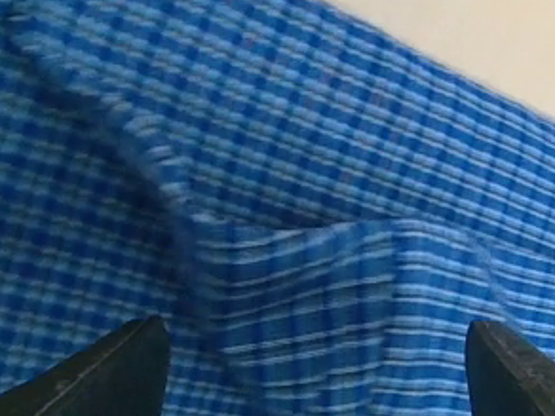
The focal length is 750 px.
Work out how far pixel <331, 390> is from the camera's viewpoint. No need to be exact. Tell me briefly.
It's roughly 17 cm from the lens.
Tell me how far it is between pixel <270, 200> and pixel <388, 289>. No need to be exact. Tell me briefly.
That's roughly 4 cm.
Depth reading at pixel <69, 84>? No need to be exact. Tell me briefly.
It's 17 cm away.
Is pixel <82, 37> in excess of 20 cm from the lens?
Nope.
For this image, determine the depth of pixel <240, 411>. No need to be exact. Tell me briefly.
It's 20 cm away.
What depth does the camera see pixel <42, 302> at? No need to be exact. Tell me briefly.
Close to 17 cm.
